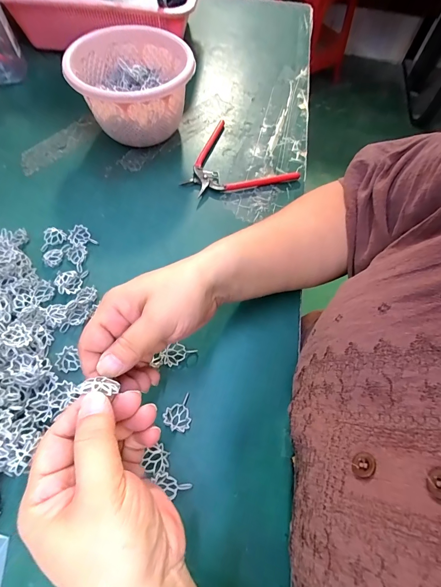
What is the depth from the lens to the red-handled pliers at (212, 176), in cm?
40.3
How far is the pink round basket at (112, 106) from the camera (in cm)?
39.7
